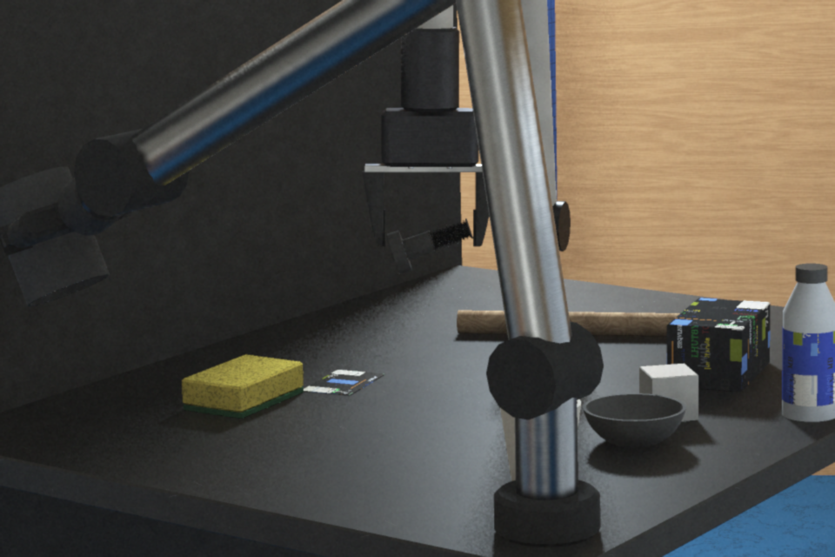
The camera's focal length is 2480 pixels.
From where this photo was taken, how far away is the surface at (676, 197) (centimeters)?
Roughly 502 cm.
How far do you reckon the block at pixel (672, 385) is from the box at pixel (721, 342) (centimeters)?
Roughly 13 cm.
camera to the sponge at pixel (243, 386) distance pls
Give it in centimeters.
Roughly 238 cm.
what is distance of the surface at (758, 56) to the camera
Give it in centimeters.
Roughly 494 cm.
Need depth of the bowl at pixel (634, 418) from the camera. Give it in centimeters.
Roughly 231 cm.
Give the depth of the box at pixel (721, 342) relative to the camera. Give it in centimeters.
Roughly 243 cm.
